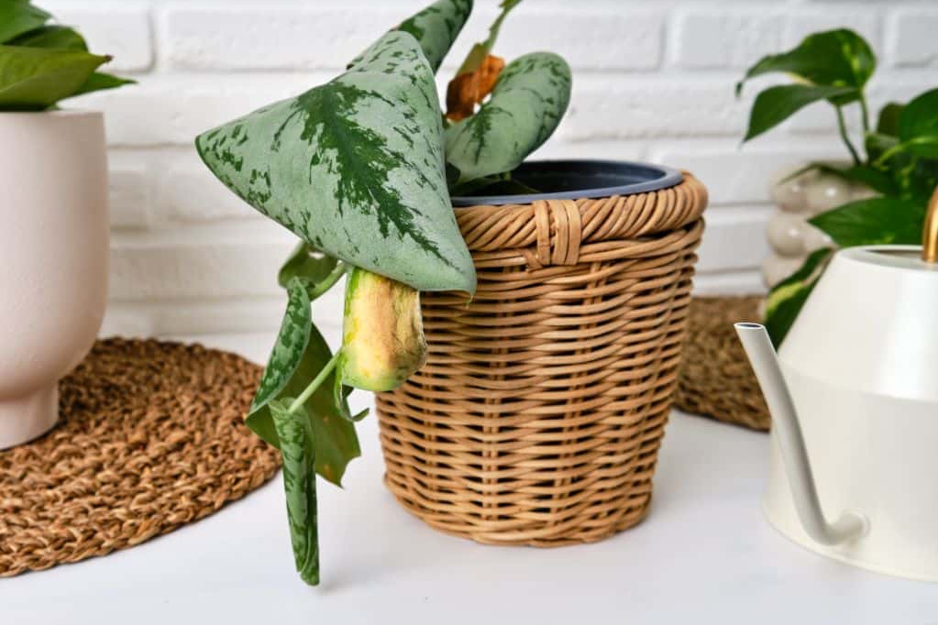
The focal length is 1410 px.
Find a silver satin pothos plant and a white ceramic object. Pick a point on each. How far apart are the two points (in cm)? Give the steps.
Silver satin pothos plant: at (377, 221), depth ~ 52.8 cm
White ceramic object: at (797, 213), depth ~ 89.1 cm
Offset in the image plane ~ 24.1 cm
Depth offset = 89.1 - 52.8 = 36.3 cm
Total distance = sqrt(offset in the image plane**2 + depth offset**2) = sqrt(24.1**2 + 36.3**2) = 43.6 cm
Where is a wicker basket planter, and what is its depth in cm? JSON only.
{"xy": [548, 369], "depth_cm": 60.4}
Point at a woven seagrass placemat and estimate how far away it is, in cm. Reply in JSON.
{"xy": [721, 364], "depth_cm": 85.0}
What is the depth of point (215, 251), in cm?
95.1
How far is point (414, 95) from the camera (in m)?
0.551
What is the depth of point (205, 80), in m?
0.922
